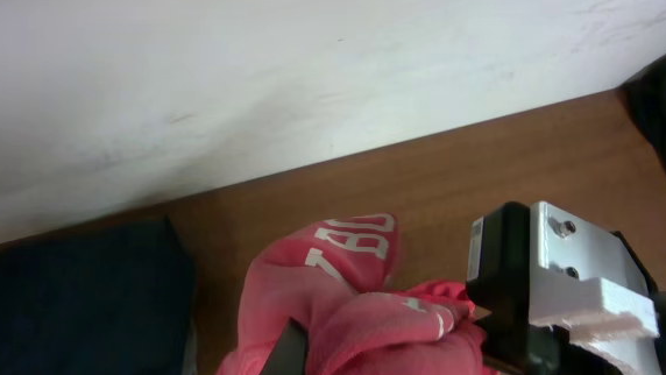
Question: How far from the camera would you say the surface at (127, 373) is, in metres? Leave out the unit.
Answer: 0.414

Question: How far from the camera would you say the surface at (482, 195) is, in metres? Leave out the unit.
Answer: 0.562

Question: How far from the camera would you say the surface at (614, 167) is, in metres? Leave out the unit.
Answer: 0.568

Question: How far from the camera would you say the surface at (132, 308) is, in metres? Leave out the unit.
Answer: 0.444

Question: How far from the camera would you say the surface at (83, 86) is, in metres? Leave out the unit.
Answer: 0.385

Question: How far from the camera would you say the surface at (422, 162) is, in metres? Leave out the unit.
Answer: 0.598

